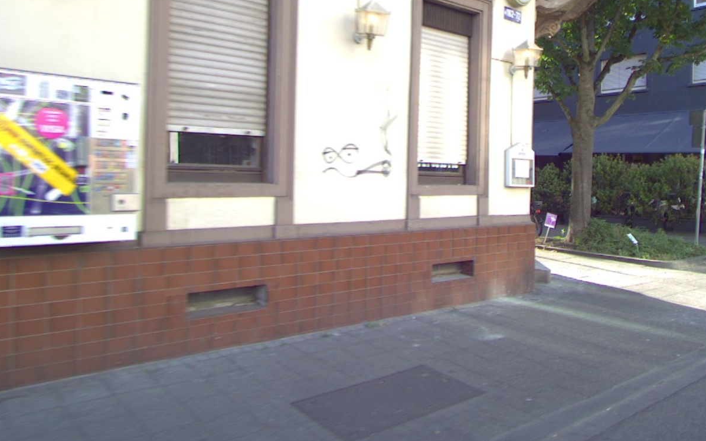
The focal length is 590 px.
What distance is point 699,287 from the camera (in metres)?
8.07

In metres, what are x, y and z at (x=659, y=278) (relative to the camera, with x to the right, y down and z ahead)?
(4.56, 0.83, 8.68)

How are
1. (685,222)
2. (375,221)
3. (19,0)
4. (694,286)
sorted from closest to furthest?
(19,0), (375,221), (694,286), (685,222)

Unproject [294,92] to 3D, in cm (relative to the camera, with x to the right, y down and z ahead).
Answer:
(-52, -110, 517)

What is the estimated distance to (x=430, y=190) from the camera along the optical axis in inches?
249

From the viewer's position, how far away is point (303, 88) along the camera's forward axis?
5.28 metres

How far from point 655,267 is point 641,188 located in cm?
984

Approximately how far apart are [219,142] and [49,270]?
3.00 m

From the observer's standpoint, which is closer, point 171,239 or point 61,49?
point 61,49

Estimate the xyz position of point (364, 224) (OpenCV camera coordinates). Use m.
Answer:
(0.11, 0.03, 5.76)

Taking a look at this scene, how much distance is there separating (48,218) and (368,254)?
289 centimetres

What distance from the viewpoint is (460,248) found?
21.4 ft

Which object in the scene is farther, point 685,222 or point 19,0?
point 685,222

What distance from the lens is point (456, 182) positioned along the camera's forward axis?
6.60 meters

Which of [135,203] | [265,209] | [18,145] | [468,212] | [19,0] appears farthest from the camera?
[468,212]

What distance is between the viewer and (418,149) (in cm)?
626

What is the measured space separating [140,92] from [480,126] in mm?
3938

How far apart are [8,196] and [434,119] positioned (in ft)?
14.2

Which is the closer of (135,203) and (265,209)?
(135,203)

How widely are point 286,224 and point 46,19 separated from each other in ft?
7.67

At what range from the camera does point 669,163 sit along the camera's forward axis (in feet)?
58.4

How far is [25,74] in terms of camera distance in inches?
138

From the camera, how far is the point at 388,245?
5.87m
